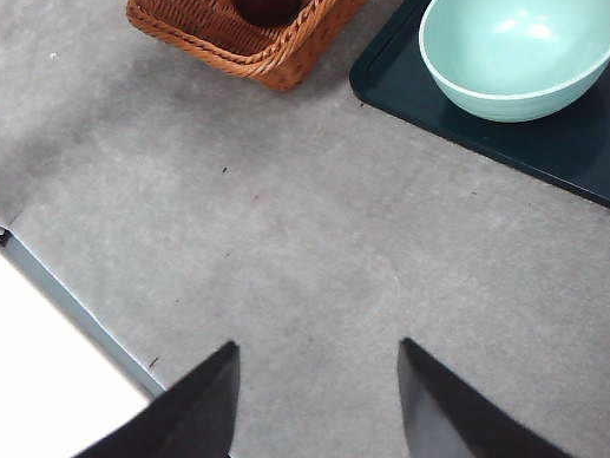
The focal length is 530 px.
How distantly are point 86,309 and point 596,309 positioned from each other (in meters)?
0.356

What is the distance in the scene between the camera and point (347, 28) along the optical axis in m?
0.456

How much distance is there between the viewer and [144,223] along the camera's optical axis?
1.436 feet

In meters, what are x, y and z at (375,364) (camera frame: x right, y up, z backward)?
(0.043, -0.082, -0.322)

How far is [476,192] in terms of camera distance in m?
0.349

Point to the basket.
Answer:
[270,37]

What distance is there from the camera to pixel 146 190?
45.3cm

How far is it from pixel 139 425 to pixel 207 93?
0.428 m

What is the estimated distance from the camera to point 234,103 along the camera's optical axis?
0.463 meters

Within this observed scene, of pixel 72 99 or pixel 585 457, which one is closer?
pixel 585 457

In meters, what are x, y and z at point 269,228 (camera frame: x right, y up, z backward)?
(-0.026, 0.000, -0.392)

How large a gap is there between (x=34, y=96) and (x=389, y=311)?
454 millimetres

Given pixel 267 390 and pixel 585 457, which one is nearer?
pixel 585 457

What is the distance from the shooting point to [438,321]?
0.320 meters

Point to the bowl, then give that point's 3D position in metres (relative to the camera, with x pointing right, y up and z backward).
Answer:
[523,32], at (0.155, 0.140, -0.377)

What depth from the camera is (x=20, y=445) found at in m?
0.383

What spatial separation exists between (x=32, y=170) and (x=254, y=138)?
232 millimetres

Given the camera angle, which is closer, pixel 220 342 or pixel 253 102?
pixel 220 342

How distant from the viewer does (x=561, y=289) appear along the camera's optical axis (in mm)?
305
